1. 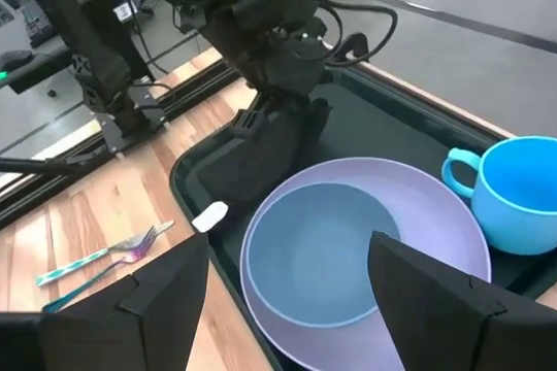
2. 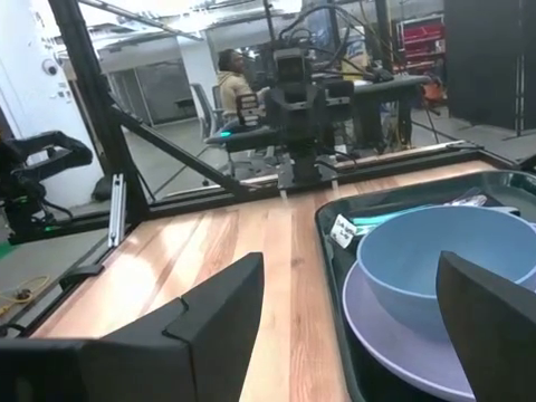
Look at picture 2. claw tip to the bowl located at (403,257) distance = 27.3 cm
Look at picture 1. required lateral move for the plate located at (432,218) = Right
